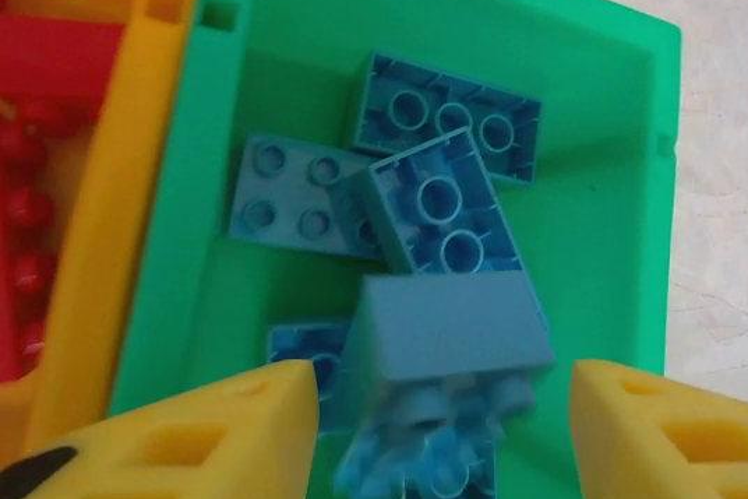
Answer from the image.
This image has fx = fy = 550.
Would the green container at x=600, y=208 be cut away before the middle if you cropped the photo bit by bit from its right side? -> yes
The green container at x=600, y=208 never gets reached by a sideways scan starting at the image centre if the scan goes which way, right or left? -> left
